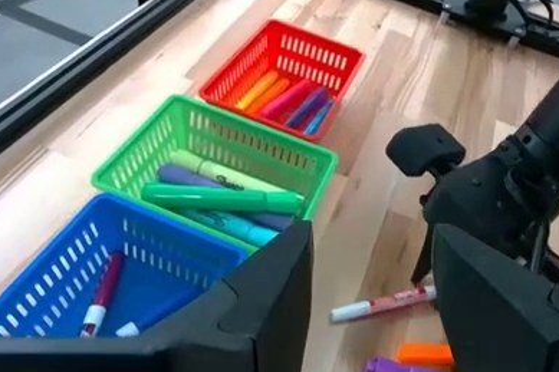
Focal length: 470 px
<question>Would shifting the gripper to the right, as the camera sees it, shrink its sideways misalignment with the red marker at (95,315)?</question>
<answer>no</answer>
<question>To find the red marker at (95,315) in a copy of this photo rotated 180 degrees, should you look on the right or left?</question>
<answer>right</answer>
